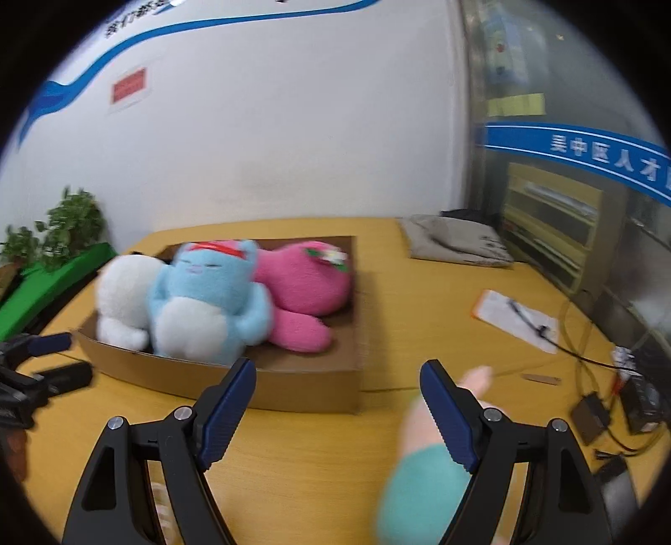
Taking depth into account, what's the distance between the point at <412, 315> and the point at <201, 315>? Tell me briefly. Around 32.0 cm.
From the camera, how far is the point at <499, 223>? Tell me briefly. About 79.1 cm.
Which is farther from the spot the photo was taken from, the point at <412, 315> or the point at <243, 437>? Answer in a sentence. It's the point at <412, 315>.
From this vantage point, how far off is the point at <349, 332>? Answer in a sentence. The depth is 37.7 cm.
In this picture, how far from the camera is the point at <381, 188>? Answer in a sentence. It's about 90.6 cm away.
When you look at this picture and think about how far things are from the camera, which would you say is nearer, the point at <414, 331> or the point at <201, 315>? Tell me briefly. Closer: the point at <201, 315>
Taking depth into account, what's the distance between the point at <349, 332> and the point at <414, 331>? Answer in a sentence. It's about 10.2 cm.
